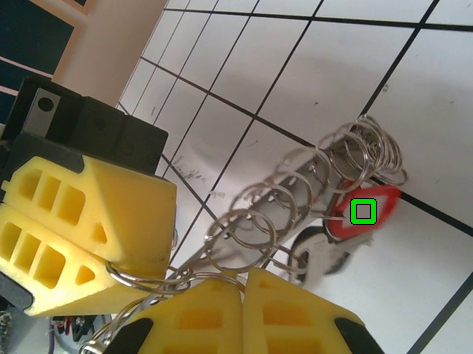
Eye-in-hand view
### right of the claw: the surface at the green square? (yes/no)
yes

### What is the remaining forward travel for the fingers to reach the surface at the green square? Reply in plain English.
Ignoring sideways offset, the surface at the green square is ahead of the fingertips along the gripper's pointing direction by 5.9 cm.

